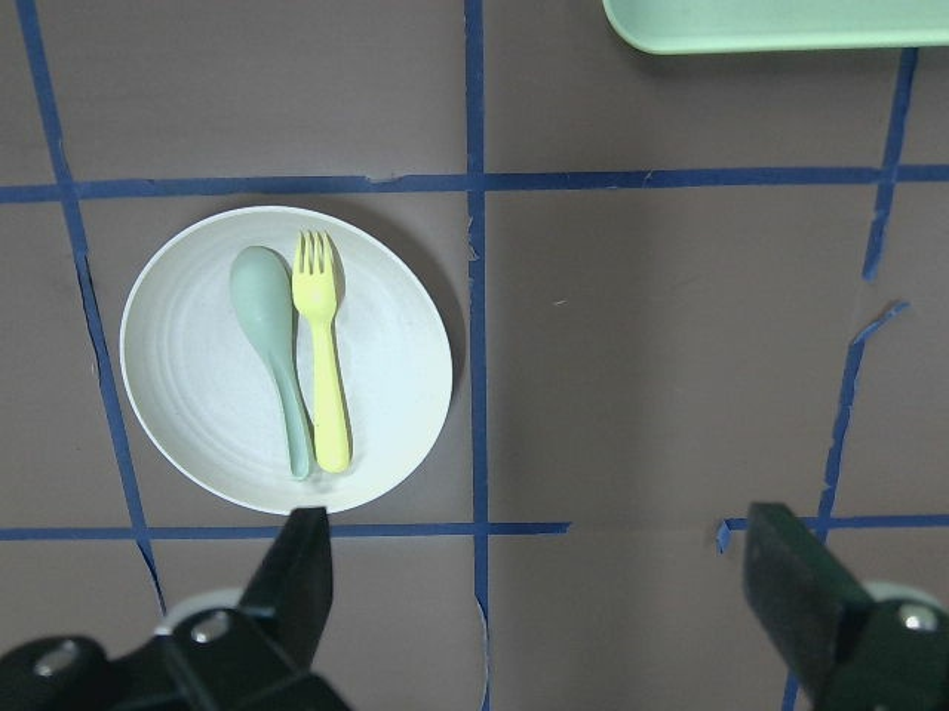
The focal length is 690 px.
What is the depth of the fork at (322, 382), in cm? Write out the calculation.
Actual size: about 15.3 cm
Endpoints: (314, 231), (327, 472)
Apparent size = sqrt((327 - 314)^2 + (472 - 231)^2) = 241 px
Distance from the camera = focal length * actual size / apparent size = 690 * 15.3 / 241 = 43.8 cm
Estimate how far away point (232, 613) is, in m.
0.103
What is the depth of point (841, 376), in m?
0.442
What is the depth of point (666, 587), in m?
0.499
